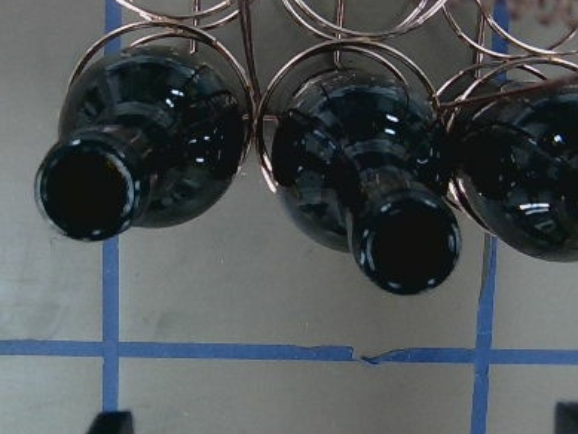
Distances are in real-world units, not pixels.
* **the spot at column 43, row 143–the spot at column 58, row 253 distance:** 7 centimeters
* **closer to viewer the spot at column 572, row 158 vs the spot at column 85, row 355:** the spot at column 572, row 158
* **the spot at column 58, row 253 depth estimate:** 43 centimeters
